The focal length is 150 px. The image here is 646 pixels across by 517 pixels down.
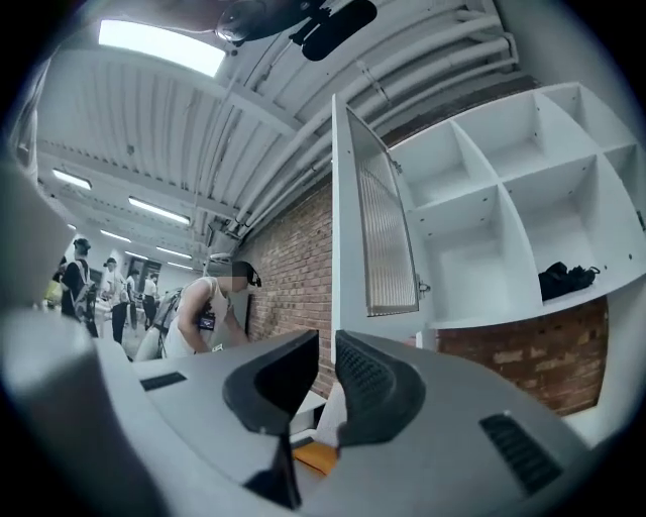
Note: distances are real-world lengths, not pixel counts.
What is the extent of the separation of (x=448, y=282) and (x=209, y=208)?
10.142ft

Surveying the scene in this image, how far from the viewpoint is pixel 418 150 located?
0.488 m

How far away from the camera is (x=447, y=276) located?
472mm

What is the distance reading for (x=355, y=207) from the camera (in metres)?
0.204

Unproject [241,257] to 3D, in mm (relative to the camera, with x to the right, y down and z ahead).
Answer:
(-1737, 17, 2930)

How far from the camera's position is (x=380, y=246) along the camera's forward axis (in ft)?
0.736

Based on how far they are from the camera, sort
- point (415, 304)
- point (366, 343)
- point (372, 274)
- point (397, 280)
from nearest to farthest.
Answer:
point (366, 343) → point (372, 274) → point (397, 280) → point (415, 304)

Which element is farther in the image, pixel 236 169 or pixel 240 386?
pixel 236 169

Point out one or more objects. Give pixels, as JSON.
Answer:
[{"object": "white compartment cabinet", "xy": [504, 202]}, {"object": "ribbed glass panel", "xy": [379, 232]}]

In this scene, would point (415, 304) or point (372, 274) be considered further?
point (415, 304)

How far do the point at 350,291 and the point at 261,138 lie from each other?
1.890 meters

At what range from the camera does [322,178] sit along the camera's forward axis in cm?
144.2

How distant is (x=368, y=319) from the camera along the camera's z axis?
0.540ft

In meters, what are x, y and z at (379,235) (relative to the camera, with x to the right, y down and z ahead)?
(0.084, -0.034, 0.231)

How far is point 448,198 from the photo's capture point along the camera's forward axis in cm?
32.6

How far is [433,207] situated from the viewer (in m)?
0.364

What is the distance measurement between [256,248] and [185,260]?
3052mm

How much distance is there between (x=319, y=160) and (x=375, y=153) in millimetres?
1103
